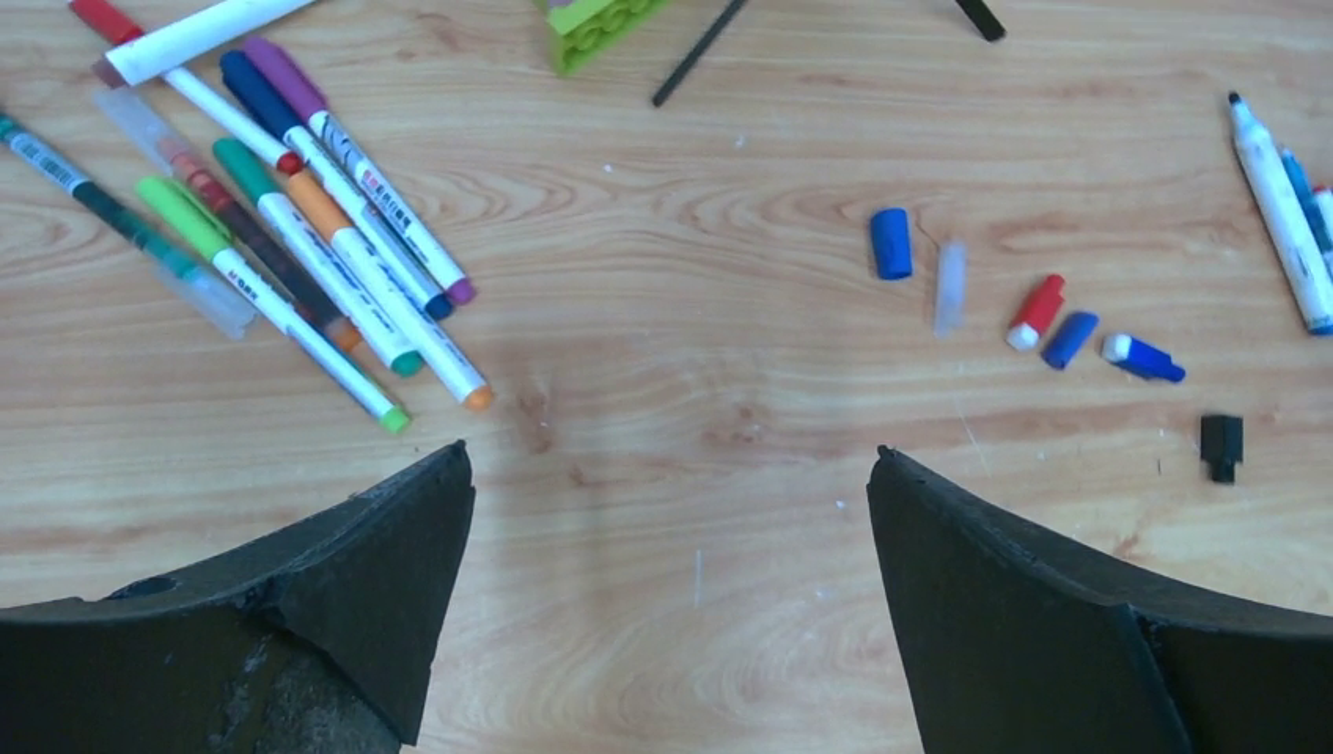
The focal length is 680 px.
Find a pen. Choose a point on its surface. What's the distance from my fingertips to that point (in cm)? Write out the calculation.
Where the fingertips would meet: at (672, 462), depth: about 14.9 cm
Pen: at (164, 192), depth: about 26.5 cm
Ahead = object depth - fingertip depth = 26.5 - 14.9 = 11.6 cm
Right of the fingertips: about -20.2 cm
Down from the fingertips: about -9.3 cm
Straight-line distance = sqrt(ahead^2 + right^2 + down^2) = sqrt(11.6^2 + (-20.2)^2 + (-9.3)^2) = 25.1 cm
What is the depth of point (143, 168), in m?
0.276
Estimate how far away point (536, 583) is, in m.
0.276
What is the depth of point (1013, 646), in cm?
8.7
